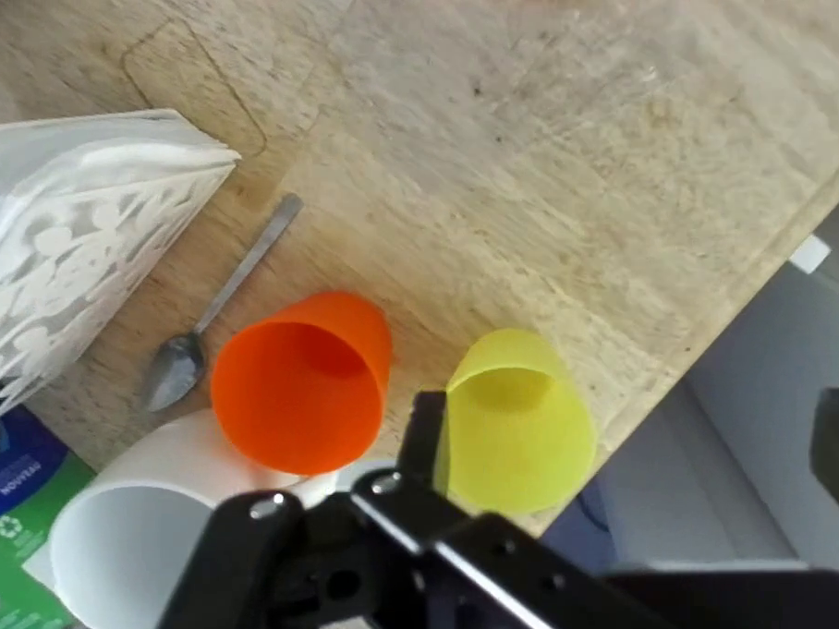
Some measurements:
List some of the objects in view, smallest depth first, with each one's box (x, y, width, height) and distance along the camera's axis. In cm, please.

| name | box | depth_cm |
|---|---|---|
| orange cup | [211, 292, 181, 184] | 36.7 |
| yellow cup | [447, 329, 149, 185] | 37.0 |
| metal spoon | [141, 193, 162, 219] | 37.3 |

